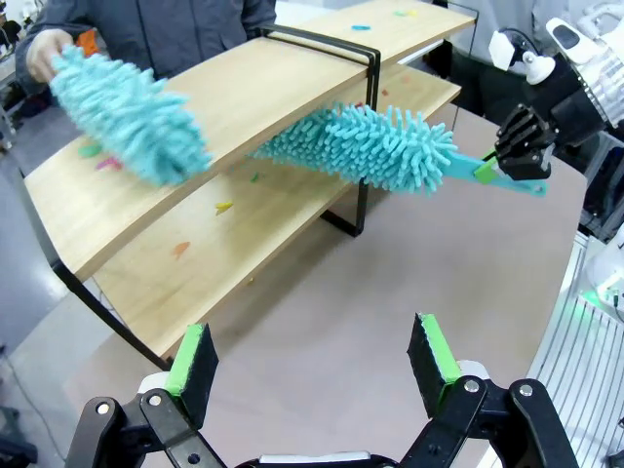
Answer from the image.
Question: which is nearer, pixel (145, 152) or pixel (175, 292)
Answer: Pixel (145, 152).

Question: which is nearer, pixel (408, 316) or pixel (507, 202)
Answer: Pixel (408, 316).

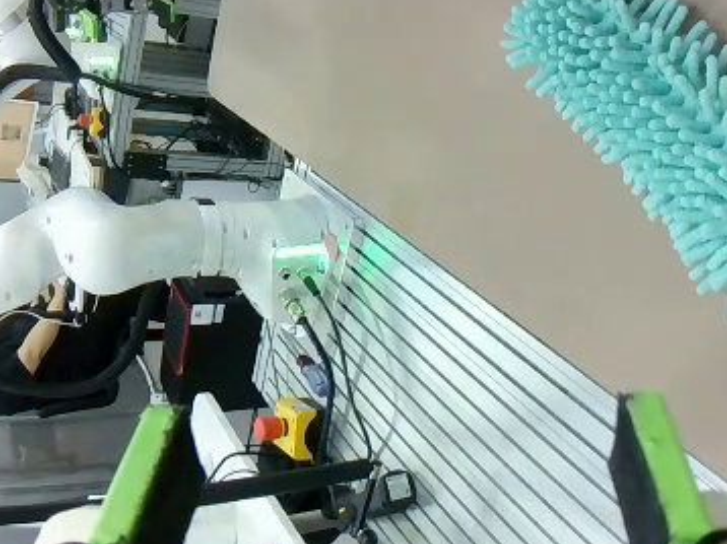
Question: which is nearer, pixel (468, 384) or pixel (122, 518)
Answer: Pixel (122, 518).

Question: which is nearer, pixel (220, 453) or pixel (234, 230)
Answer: Pixel (234, 230).

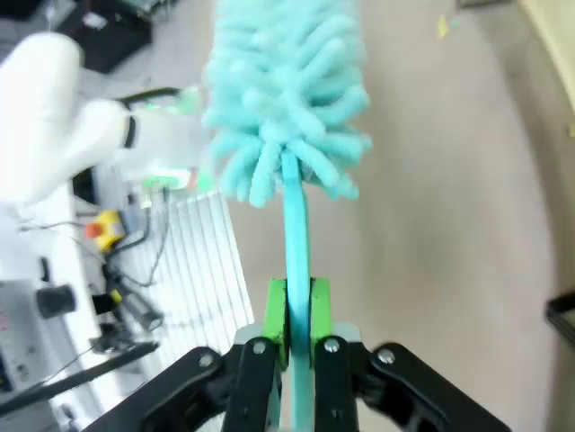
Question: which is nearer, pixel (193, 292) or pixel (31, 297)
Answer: Pixel (193, 292).

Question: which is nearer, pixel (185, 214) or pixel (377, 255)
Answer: Pixel (377, 255).

